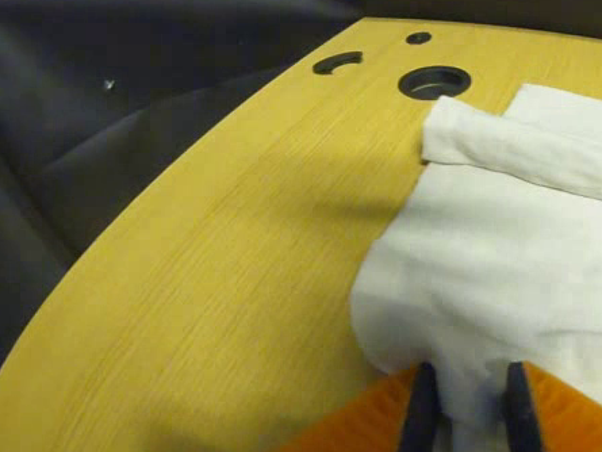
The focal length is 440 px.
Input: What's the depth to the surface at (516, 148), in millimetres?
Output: 181 millimetres
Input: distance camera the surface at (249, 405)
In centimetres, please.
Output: 15.6 centimetres
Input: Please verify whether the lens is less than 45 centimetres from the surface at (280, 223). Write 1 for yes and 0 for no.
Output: 1
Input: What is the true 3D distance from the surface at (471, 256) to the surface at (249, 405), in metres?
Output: 0.113 metres
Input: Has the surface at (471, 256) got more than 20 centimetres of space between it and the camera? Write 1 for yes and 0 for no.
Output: 0
